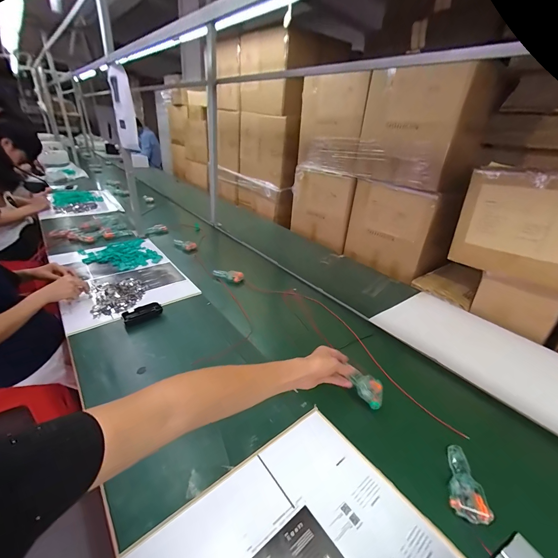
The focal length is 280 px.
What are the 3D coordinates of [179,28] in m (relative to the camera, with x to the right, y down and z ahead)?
(-0.226, -0.571, 0.650)

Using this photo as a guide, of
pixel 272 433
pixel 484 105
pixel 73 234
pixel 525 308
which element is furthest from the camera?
pixel 73 234

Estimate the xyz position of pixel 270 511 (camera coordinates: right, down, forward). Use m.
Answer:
(-0.013, 0.375, 0.445)

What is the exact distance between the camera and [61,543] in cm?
63.5

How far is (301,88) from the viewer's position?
1.593 meters

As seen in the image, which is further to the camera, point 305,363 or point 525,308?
point 525,308

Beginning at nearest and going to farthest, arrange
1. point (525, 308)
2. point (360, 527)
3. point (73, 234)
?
1. point (360, 527)
2. point (525, 308)
3. point (73, 234)

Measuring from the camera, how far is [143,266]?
1143mm

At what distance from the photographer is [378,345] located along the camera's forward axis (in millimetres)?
846

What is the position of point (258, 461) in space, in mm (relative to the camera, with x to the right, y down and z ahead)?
(-37, 331, 503)

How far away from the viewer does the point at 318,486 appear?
0.481m

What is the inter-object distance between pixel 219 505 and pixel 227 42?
7.671ft

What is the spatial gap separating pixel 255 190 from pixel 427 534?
6.863 feet

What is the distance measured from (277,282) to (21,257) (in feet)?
5.128

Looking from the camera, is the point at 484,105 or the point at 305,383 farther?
the point at 484,105

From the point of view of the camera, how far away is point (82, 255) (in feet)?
3.870

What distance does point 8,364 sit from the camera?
904mm

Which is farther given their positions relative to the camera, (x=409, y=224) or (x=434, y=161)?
(x=409, y=224)

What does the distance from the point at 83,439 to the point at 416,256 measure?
144.1 centimetres

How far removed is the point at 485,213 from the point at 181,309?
1.116m

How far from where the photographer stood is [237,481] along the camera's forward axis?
18.79 inches

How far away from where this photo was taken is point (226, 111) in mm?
2272

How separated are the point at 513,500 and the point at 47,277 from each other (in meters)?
1.406
